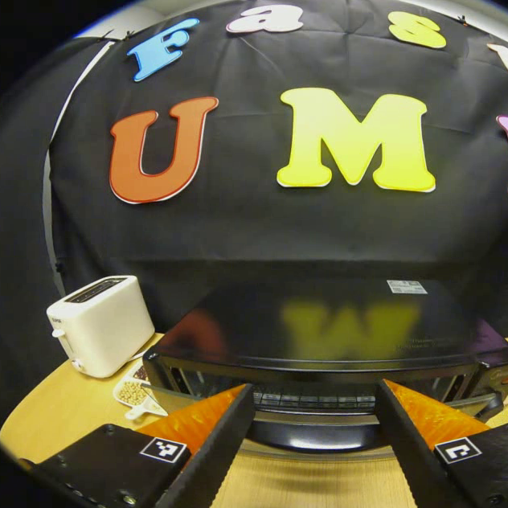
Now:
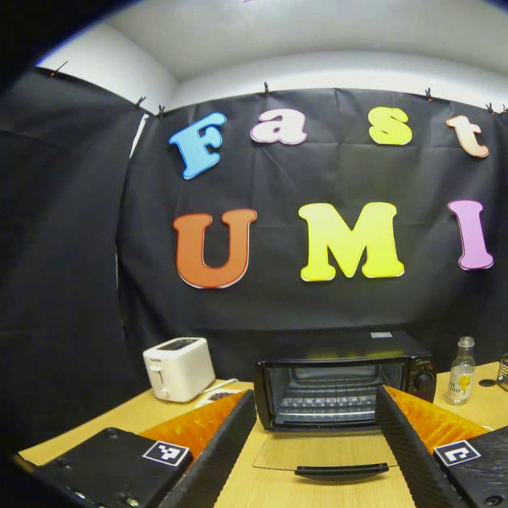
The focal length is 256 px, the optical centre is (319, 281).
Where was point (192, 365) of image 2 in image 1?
[108, 321]
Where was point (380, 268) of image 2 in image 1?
[400, 178]
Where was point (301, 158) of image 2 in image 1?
[291, 44]
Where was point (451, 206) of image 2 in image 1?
[500, 120]
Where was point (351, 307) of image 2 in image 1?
[352, 231]
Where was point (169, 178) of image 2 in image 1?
[118, 87]
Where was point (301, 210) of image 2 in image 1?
[285, 95]
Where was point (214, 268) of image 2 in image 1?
[154, 175]
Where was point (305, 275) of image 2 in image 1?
[283, 178]
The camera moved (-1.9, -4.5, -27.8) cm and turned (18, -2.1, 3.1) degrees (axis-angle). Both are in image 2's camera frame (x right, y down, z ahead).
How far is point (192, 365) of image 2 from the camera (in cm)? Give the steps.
Match in image 1: (108, 321)
Lens distortion: too large to triangulate
Depth ≈ 58.2 cm
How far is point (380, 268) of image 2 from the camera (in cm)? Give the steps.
Match in image 1: (400, 178)
Lens distortion: too large to triangulate
Depth ≈ 79.7 cm
